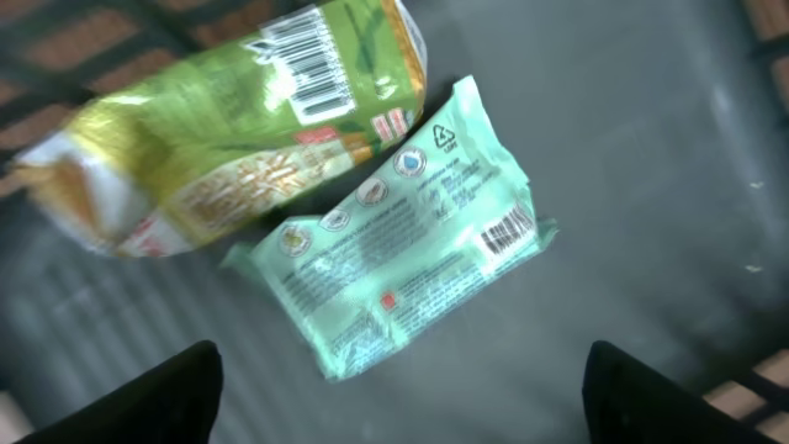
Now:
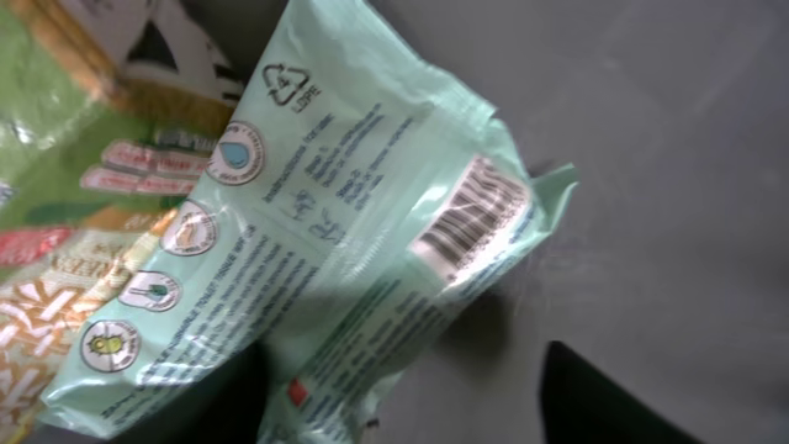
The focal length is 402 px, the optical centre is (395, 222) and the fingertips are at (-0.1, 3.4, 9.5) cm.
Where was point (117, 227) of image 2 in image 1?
[346, 144]
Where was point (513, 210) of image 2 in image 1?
[528, 234]
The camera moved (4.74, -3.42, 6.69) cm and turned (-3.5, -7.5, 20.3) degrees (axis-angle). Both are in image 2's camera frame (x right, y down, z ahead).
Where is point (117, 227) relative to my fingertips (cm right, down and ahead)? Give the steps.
Match in image 1: (346, 144)
Lens distortion: small
Without the rotation = (346, 144) rotated by (3.5, 7.5, -20.3) degrees = (369, 133)
Disparity in x = 369 - 117 = 252 px
Pixels from centre = 369 - 395 = -26 px
Depth = (focal length * move right - pixels from centre * move ahead) / disparity = (402 * 4.74 - (-26) * 6.69) / 252 = (1905.48 - (-173.94)) / 252 = 2079.42 / 252 = 8.3 cm
Right of the camera = (x - centre x) * depth / focal length = (117 - 395) * 8.3 / 402 = -5.7 cm
Down from the camera = (y - centre y) * depth / focal length = (227 - 222) * 8.3 / 402 = 0.1 cm
From the fingertips = (right, down, depth) - fingertips = (-5.7, 0.1, 8.3) - (-0.1, 3.4, 9.5) = (-5.6, -3.3, -1.2) cm
Between the fingers? no
